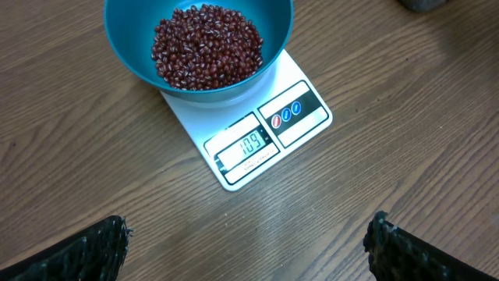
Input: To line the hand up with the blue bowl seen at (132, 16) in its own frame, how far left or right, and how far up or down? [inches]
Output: To line the gripper up with the blue bowl seen at (132, 16) in its own frame, it should move 4.6in to the left and 2.9in up.
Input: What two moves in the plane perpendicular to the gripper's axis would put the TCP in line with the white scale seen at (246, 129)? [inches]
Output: The gripper should go 0.2in to the left and 1.6in down.
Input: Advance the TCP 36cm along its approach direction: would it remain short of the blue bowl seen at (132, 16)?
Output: no
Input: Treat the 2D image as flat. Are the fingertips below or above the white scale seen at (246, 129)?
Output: The fingertips appear below the white scale seen at (246, 129) in the 2D image.
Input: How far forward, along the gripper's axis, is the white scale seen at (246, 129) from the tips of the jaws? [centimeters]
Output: Something like 18.9cm.
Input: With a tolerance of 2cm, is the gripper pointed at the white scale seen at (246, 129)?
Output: no
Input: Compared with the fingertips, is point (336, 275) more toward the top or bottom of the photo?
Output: Point (336, 275) is closer to the bottom edge than the fingertips.
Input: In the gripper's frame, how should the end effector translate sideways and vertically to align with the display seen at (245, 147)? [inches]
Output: To center the display seen at (245, 147) on the tool axis, the gripper moves 0.2in to the left and 2.3in down.
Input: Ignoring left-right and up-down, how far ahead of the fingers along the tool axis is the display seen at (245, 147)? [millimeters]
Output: About 178mm.
